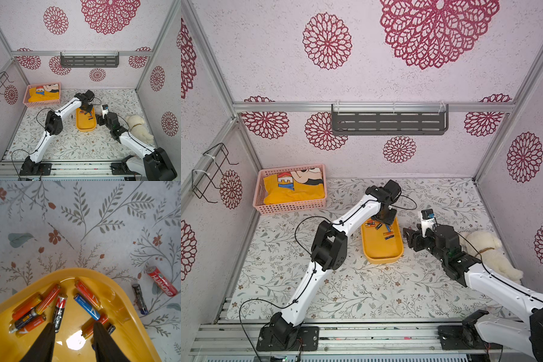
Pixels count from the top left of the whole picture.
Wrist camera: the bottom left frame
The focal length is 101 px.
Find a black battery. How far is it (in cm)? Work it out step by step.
Pixel: (140, 299)
Endpoints: (135, 283), (144, 314)
Apparent span = sqrt((144 - 135)**2 + (314 - 283)**2) = 32 px
Actual span ~ 4.7 cm
Depth = focal length * actual span / apparent span = 101 * 4.7 / 32 = 14.8 cm
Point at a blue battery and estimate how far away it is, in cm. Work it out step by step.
Pixel: (86, 307)
Endpoints: (75, 295), (99, 318)
Apparent span = sqrt((99 - 75)**2 + (318 - 295)**2) = 33 px
Actual span ~ 4.6 cm
Depth = focal length * actual span / apparent span = 101 * 4.6 / 33 = 14.1 cm
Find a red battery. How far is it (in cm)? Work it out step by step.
Pixel: (161, 281)
Endpoints: (148, 267), (174, 295)
Apparent span = sqrt((174 - 148)**2 + (295 - 267)**2) = 38 px
Actual span ~ 5.4 cm
Depth = focal length * actual span / apparent span = 101 * 5.4 / 38 = 14.4 cm
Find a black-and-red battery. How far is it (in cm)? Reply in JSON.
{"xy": [59, 310], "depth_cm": 13.5}
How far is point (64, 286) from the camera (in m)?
0.140
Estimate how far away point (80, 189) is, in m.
0.128
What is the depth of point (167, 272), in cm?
14.5
